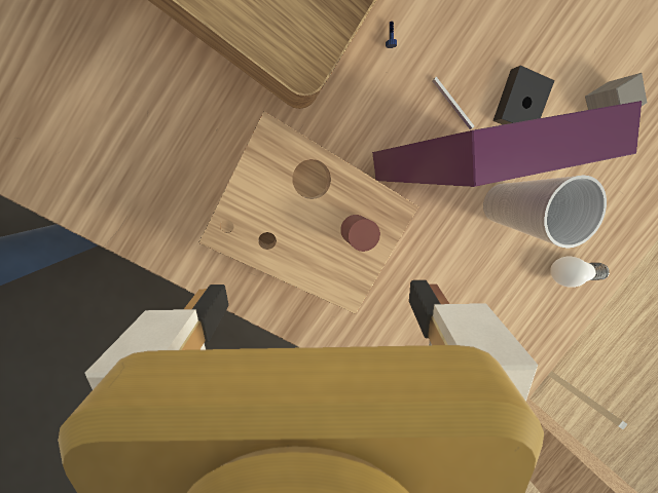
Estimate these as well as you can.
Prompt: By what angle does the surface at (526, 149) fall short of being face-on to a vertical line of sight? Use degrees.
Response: 0 degrees

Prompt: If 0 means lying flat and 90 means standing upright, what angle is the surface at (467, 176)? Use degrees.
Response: 90 degrees

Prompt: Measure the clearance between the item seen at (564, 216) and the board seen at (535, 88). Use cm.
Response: 6.4 centimeters

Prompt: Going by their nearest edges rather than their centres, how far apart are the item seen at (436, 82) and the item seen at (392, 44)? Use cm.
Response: 5.6 centimeters

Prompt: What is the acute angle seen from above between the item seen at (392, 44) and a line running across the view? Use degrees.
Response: 87 degrees

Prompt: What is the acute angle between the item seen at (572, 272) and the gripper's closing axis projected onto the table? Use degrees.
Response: 5 degrees

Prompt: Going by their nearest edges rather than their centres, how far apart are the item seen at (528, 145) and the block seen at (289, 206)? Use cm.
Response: 0.9 centimeters

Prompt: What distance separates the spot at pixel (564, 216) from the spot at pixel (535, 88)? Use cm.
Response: 15.6 centimeters

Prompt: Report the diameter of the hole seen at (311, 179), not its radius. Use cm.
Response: 3.7 centimeters

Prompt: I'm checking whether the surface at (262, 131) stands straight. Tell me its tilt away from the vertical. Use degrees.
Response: 90 degrees

